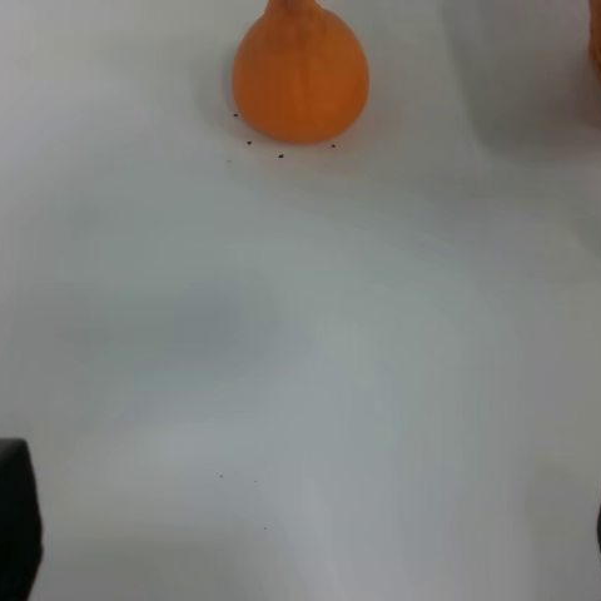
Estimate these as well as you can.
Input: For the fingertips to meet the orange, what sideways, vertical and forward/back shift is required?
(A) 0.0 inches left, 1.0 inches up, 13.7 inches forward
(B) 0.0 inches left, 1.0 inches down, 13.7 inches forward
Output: A
